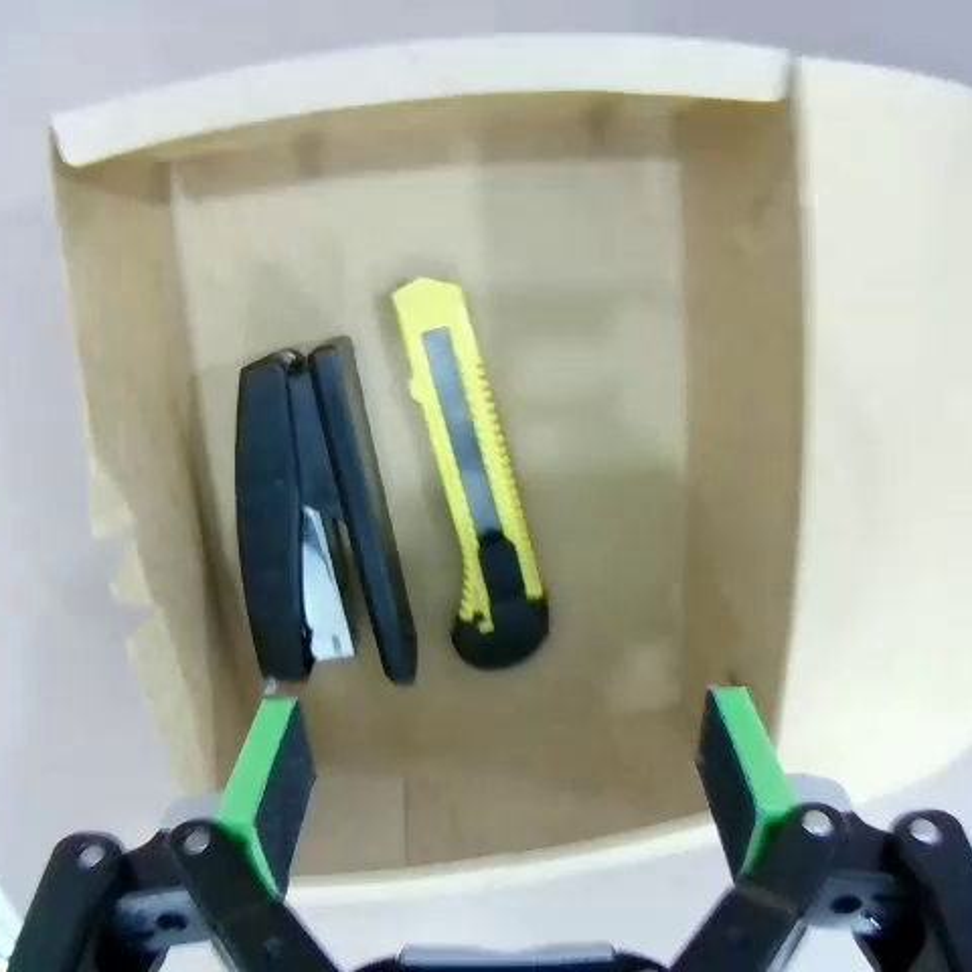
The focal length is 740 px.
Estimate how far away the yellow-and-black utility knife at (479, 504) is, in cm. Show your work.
Physical span ≈ 14.5 cm
Endpoints: (439, 280), (508, 667)
Apparent span = √((508 - 439)² + (667 - 280)²) = 393 px
Depth = focal length · physical span / apparent span = 740 · 14.5 / 393 = 27.3 cm
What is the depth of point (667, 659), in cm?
29.7
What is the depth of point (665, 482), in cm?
27.2
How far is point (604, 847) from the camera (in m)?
0.21
